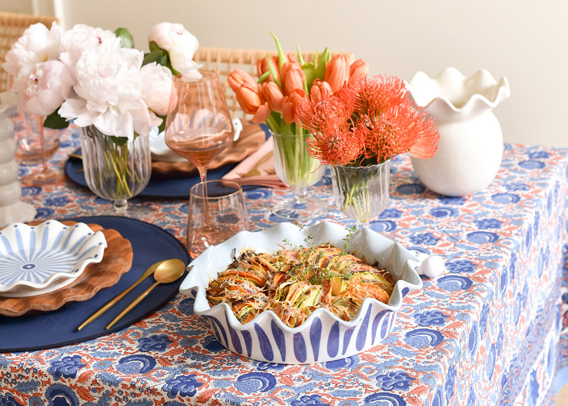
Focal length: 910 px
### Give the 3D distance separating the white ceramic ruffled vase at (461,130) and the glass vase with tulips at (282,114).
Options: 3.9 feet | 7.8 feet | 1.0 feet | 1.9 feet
1.0 feet

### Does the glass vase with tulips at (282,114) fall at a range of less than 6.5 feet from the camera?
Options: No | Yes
Yes

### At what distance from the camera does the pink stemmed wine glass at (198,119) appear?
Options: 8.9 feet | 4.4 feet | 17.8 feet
4.4 feet

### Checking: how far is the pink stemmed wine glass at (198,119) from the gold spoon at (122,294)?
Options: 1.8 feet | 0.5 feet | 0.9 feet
0.9 feet

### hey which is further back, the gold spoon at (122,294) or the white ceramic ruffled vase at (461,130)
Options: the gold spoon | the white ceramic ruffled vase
the white ceramic ruffled vase

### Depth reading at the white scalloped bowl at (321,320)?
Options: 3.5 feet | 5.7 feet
3.5 feet

